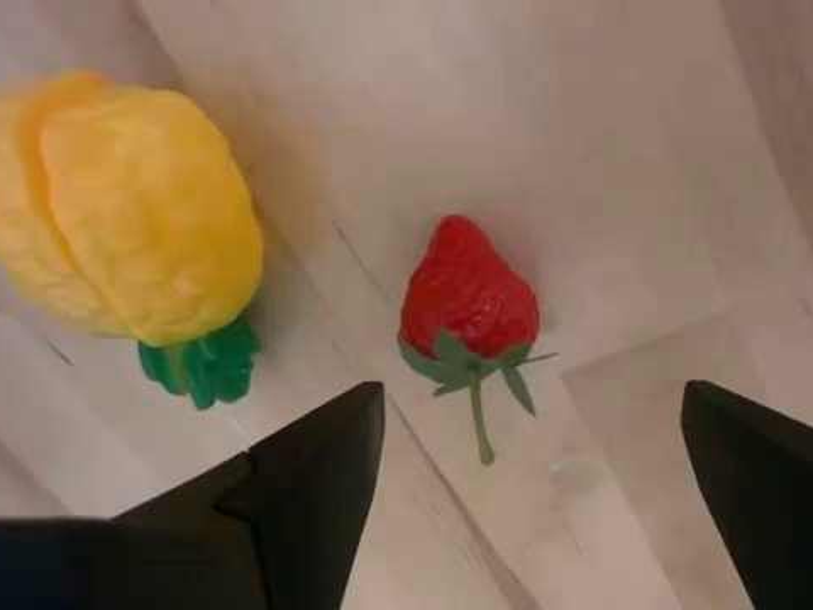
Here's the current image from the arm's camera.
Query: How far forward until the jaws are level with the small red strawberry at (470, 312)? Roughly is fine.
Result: 1 cm more.
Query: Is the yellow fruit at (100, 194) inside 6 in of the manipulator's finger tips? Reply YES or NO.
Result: YES
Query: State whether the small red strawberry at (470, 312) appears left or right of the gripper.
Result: Looks like left.
